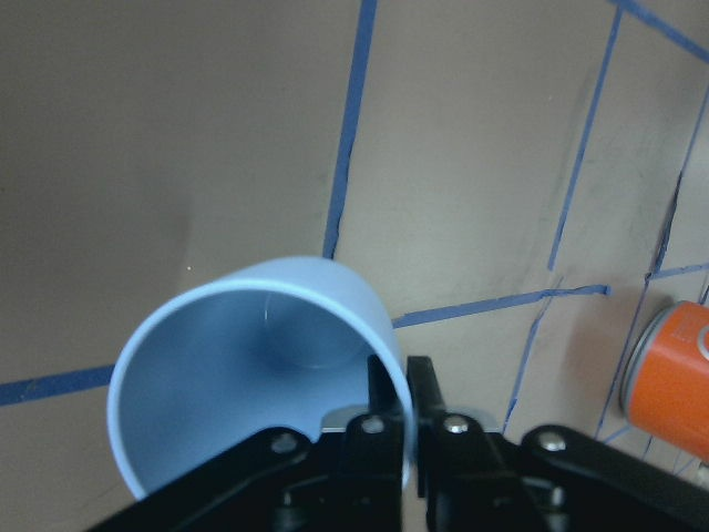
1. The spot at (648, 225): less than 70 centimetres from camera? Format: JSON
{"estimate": true}
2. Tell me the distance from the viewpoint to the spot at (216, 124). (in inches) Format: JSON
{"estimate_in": 8.9}
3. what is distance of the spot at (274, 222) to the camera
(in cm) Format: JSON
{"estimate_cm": 26.1}
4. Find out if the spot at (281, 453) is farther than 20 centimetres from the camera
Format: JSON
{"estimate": false}
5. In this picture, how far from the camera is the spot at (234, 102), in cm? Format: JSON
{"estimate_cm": 22.9}
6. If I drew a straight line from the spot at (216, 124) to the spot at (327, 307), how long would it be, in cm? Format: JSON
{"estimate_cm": 13.0}
